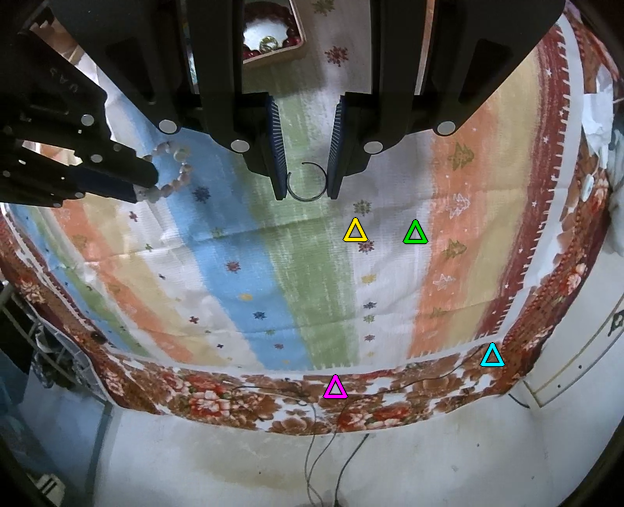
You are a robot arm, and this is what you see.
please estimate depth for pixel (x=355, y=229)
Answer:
30.1 centimetres
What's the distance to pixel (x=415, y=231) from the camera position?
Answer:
29.7 centimetres
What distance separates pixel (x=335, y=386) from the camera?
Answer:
60.3 centimetres
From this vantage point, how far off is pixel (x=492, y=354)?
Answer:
51.5 centimetres
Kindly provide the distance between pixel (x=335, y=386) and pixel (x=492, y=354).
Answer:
49.7 centimetres
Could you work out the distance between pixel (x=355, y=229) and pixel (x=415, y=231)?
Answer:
8.3 centimetres
